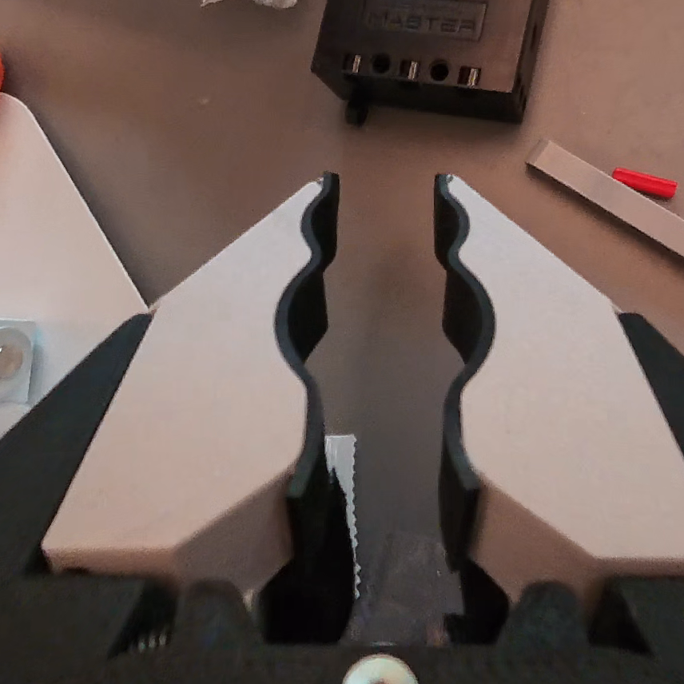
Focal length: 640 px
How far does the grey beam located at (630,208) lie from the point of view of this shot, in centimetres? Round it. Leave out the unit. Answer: 16
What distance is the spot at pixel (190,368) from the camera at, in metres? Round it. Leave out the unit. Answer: 0.09
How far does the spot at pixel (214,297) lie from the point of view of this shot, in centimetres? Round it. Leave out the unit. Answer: 10
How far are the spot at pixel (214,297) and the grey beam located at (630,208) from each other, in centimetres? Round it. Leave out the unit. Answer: 11
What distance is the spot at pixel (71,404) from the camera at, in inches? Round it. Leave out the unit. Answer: 3
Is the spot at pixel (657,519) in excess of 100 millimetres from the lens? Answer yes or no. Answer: no
